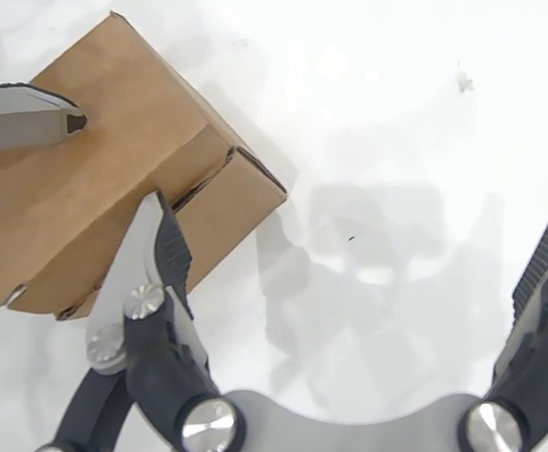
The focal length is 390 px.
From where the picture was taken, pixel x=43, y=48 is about 254 millimeters away.
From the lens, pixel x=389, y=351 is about 191 millimeters away.
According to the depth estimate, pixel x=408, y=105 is 197 millimeters from the camera.
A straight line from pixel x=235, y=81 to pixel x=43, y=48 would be 135 millimeters long.
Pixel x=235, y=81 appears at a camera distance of 222 millimeters.
